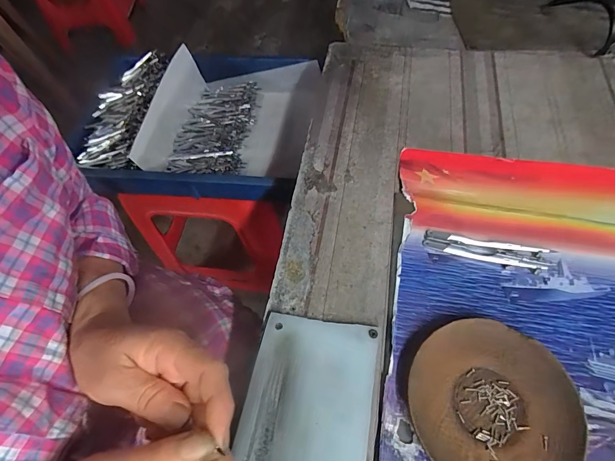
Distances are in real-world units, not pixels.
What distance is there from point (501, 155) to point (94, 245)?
430 mm

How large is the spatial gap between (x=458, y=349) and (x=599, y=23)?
1.627 ft

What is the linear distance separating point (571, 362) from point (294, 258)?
0.239m

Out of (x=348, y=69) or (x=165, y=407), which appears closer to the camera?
(x=165, y=407)

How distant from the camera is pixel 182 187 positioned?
1.720 ft

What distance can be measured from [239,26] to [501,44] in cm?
148.2

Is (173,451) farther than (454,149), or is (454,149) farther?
(454,149)

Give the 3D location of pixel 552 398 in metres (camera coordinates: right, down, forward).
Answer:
(0.178, 0.122, 0.244)

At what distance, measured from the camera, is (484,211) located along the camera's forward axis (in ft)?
1.087

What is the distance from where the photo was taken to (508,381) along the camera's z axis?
25.4 cm

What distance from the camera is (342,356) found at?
0.266 metres

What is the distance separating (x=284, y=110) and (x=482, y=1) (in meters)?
0.358

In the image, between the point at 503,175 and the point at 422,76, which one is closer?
the point at 503,175

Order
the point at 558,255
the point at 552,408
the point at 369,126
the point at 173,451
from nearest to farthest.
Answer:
the point at 173,451 < the point at 552,408 < the point at 558,255 < the point at 369,126

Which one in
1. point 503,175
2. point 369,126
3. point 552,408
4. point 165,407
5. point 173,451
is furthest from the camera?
point 369,126

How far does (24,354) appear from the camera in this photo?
0.711 ft

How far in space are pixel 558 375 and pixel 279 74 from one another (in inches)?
23.70

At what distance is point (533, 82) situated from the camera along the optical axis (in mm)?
414

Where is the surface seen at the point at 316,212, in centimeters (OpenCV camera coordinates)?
(0.9, -1.8, 34.0)

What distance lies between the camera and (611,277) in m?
0.292

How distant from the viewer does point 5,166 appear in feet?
0.712

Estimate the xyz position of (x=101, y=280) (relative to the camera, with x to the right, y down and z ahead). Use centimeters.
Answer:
(-17.8, 4.3, 29.1)

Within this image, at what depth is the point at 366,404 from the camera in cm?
25.1
